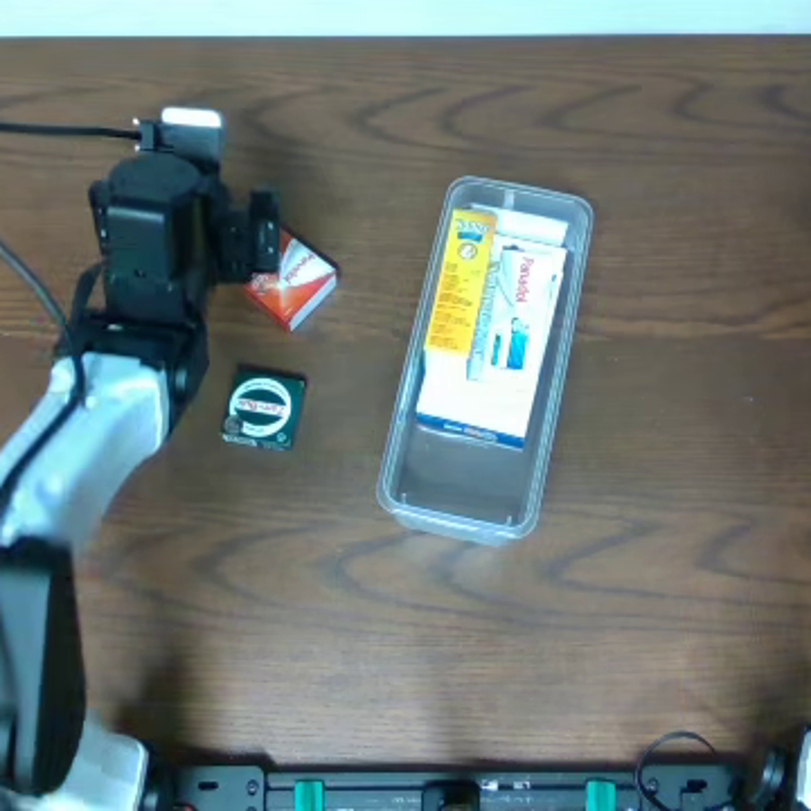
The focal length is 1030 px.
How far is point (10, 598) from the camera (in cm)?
44.0
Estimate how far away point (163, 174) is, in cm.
65.6
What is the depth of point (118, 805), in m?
0.658
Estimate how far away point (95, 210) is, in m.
0.781
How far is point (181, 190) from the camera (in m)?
0.643
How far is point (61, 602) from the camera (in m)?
0.456
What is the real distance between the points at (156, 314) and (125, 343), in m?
0.042
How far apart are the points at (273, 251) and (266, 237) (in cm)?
1.3
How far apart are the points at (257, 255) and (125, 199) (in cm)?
18.6
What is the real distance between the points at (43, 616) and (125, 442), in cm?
15.5
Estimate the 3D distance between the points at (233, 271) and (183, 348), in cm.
15.8
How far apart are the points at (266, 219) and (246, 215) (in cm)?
3.5
